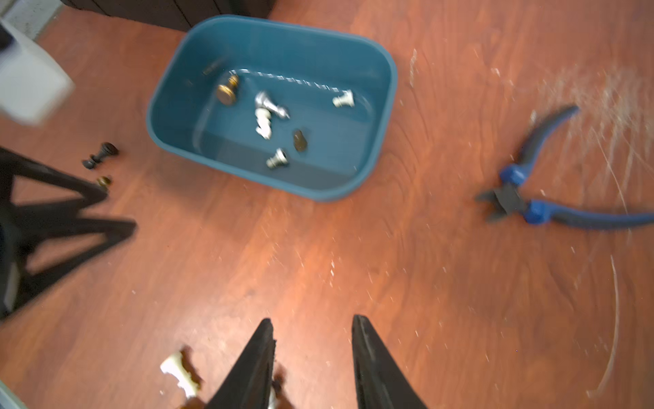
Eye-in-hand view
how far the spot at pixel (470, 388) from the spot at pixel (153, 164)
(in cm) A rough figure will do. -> Roughly 42cm in a straight line.
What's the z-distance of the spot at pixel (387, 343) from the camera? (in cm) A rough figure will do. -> Approximately 22cm.
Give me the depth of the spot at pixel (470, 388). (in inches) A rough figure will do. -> 8in.
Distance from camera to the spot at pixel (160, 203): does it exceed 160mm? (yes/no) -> Yes
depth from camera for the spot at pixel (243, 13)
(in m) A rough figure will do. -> That's 0.30m.
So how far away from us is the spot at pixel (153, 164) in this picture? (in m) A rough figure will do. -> 0.31m or so.
